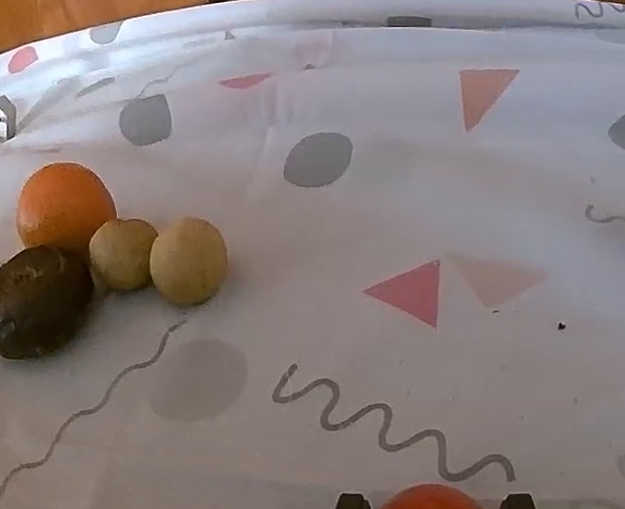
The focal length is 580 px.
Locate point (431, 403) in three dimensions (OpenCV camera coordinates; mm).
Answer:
(29, 37, 138)

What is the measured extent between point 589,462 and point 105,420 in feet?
0.422

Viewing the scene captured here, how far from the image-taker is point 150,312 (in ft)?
0.601

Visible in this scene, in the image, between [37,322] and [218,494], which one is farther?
[37,322]

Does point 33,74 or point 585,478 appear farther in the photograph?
point 33,74

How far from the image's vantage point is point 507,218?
0.621 ft

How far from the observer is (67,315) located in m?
0.171

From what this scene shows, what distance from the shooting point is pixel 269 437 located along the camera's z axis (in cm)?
13.8

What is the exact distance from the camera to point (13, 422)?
155mm

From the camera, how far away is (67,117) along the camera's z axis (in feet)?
1.120

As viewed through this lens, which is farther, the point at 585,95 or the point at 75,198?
the point at 585,95

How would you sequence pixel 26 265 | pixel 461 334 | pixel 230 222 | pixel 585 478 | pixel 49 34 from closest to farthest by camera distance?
1. pixel 585 478
2. pixel 461 334
3. pixel 26 265
4. pixel 230 222
5. pixel 49 34

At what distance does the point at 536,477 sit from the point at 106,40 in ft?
1.332

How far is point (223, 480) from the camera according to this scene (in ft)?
0.428

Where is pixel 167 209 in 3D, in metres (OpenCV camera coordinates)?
(-0.059, -0.019, 0.229)

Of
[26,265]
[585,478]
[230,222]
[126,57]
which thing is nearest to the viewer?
[585,478]

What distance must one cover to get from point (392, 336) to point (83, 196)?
122 mm

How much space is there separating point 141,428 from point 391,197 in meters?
0.117

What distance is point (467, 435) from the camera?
0.421 ft

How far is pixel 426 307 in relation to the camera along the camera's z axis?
0.164 meters

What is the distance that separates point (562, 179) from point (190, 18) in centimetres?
29.3

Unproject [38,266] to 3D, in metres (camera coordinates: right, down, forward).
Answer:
(-0.093, 0.000, 0.180)

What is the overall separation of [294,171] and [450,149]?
0.206ft
